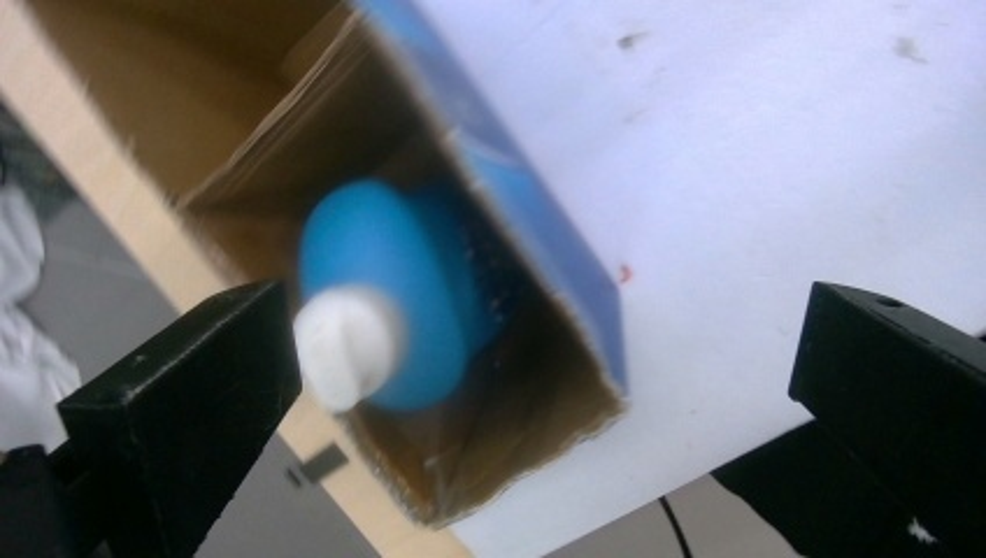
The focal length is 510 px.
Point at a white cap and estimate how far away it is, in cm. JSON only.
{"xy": [340, 349], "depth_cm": 13.6}
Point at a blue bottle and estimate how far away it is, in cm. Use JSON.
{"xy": [401, 294], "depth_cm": 16.0}
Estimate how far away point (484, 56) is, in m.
0.304
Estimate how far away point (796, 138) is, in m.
0.283
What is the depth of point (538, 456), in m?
0.181
